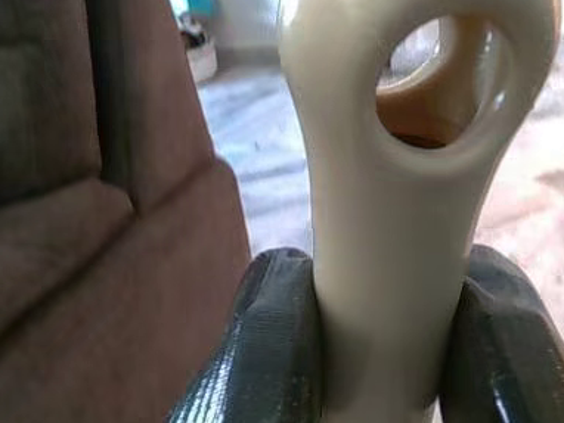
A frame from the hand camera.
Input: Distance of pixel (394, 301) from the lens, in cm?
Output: About 7.4 cm
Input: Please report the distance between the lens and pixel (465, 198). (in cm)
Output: About 6.7 cm
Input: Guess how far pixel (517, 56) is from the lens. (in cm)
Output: About 6.2 cm
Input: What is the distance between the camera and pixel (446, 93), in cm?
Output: About 6.8 cm
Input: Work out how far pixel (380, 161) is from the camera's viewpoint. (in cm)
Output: About 6.4 cm
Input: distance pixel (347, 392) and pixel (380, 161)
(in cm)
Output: About 3.8 cm
